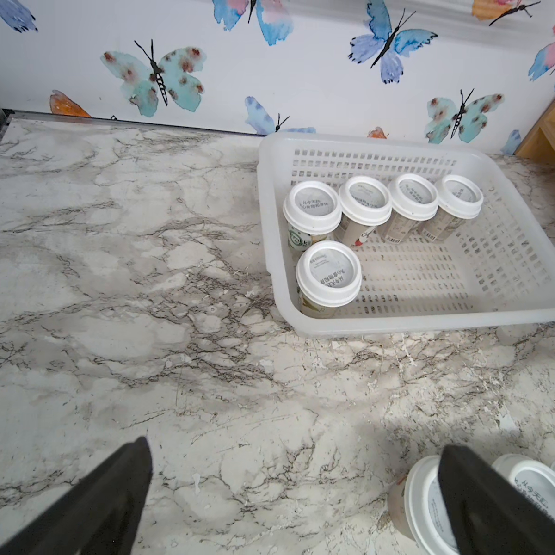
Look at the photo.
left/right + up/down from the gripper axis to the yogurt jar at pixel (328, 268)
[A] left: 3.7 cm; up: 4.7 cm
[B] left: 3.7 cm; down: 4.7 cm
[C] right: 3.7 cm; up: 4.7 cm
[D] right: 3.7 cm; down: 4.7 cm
D
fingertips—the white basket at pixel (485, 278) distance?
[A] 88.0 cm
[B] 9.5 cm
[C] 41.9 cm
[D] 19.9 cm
C
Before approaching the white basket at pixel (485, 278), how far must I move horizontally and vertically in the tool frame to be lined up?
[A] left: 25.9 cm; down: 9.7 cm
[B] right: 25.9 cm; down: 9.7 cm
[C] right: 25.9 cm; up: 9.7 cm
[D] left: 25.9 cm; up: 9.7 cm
B
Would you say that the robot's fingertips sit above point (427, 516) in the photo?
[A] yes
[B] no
A
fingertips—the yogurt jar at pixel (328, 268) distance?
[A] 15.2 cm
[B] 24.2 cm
B
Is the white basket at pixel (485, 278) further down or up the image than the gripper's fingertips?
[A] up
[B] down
A
